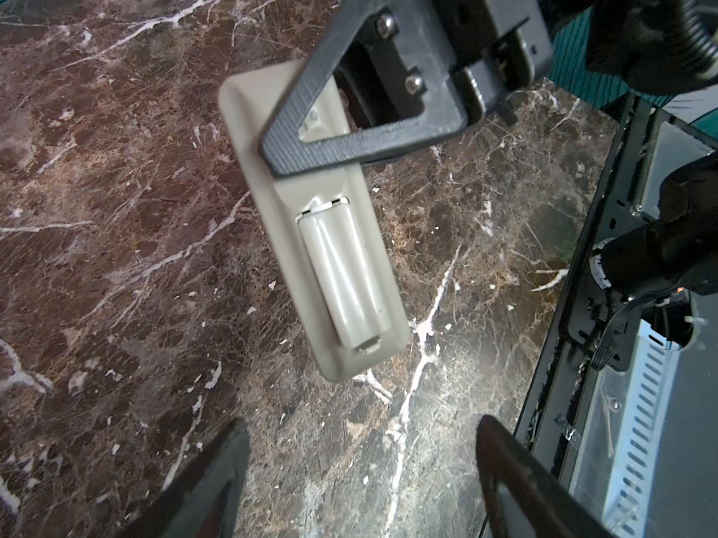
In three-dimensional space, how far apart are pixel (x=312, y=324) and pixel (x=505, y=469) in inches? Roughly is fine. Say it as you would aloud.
Three inches
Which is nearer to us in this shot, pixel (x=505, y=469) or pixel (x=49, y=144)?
Pixel (x=505, y=469)
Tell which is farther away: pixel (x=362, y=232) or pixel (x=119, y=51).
Pixel (x=119, y=51)
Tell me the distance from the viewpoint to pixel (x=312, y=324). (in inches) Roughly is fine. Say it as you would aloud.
Five inches
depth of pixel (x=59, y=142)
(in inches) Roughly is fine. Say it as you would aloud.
Twelve inches
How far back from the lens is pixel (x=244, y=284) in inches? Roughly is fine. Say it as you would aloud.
Eleven inches
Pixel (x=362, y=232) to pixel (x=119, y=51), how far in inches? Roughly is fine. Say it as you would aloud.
Sixteen inches
